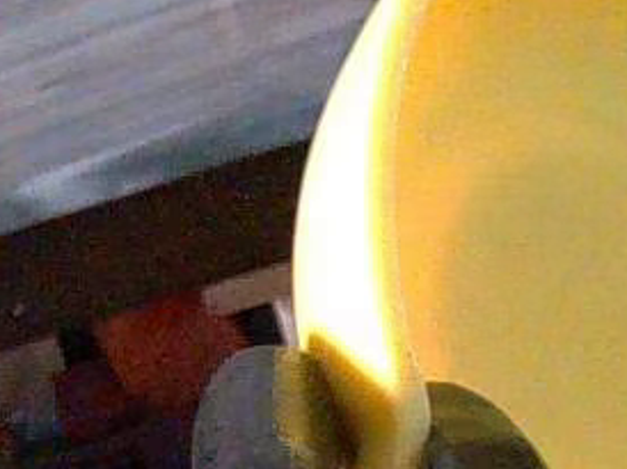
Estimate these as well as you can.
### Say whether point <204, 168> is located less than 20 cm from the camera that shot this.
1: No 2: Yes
1

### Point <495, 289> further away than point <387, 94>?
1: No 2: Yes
2

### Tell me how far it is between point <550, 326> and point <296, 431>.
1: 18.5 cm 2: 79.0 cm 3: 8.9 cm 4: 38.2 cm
3

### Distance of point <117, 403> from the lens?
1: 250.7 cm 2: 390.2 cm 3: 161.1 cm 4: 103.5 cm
4

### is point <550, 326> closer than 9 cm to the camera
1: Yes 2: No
2

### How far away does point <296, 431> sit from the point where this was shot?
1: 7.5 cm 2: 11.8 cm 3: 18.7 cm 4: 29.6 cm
1

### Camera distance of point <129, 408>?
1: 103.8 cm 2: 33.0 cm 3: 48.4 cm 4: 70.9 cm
1

